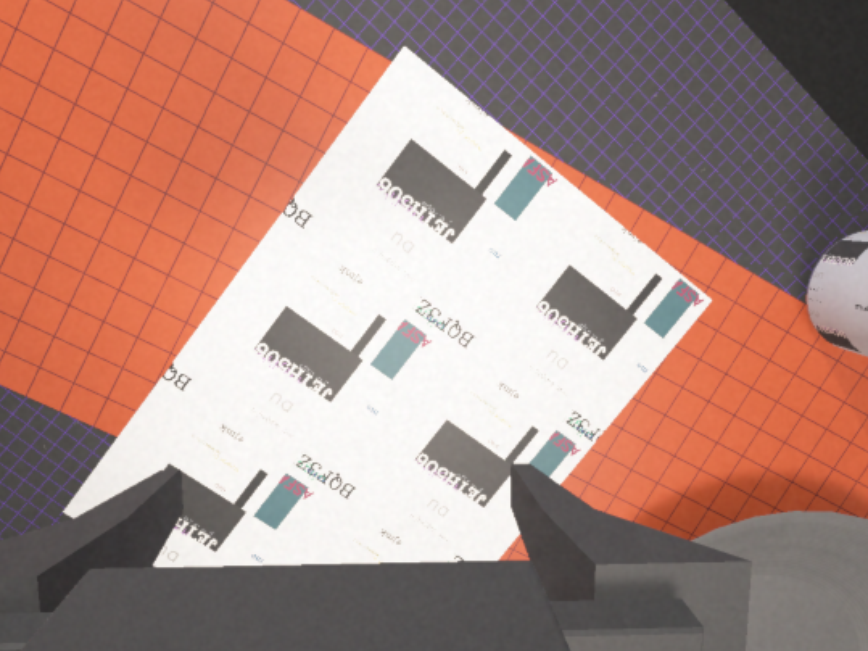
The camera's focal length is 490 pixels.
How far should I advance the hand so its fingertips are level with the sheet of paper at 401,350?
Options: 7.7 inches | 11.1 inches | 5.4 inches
5.4 inches

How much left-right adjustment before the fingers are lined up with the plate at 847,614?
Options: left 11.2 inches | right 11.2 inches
right 11.2 inches

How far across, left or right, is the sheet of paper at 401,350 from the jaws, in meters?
Right 0.018 meters.

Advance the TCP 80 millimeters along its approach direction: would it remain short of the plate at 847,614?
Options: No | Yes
Yes

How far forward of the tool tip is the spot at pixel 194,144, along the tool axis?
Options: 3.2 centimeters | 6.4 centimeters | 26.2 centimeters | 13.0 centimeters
13.0 centimeters

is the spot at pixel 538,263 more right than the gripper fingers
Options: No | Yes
Yes

